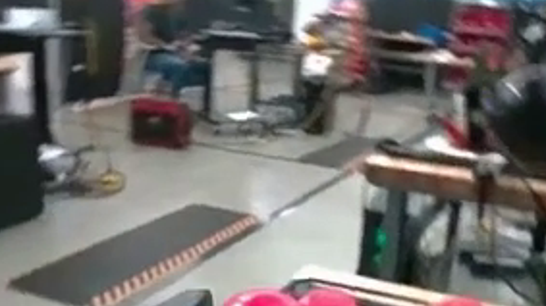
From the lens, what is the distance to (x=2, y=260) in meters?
3.16

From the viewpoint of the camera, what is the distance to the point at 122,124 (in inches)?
240.76

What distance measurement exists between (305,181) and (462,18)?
204.4cm

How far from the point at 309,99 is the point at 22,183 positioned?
2.96 m

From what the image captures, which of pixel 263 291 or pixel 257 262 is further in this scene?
pixel 257 262

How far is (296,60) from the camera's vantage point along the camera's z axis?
233.87 inches

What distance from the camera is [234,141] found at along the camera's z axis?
583.2cm

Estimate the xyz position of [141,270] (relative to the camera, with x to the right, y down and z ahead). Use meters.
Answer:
(-0.617, 0.570, 3.094)

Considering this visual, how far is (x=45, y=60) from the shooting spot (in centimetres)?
425.9

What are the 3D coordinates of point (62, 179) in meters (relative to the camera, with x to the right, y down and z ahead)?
(-1.336, 0.188, 4.306)

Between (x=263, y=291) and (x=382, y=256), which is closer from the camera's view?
(x=263, y=291)

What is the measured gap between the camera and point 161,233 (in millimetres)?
3578

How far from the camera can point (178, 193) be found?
14.201ft

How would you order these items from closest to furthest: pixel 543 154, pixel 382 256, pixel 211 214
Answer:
1. pixel 543 154
2. pixel 382 256
3. pixel 211 214

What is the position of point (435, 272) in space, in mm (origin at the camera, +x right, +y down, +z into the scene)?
(684, 503, 2546)

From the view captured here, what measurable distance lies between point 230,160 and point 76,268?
91.19 inches

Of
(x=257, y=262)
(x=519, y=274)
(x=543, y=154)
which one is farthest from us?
(x=257, y=262)

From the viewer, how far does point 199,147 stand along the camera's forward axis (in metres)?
5.63

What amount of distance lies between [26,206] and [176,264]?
1034mm

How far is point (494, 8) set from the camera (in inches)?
204.94

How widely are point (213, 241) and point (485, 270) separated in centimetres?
152.4

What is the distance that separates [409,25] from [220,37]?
5.601ft
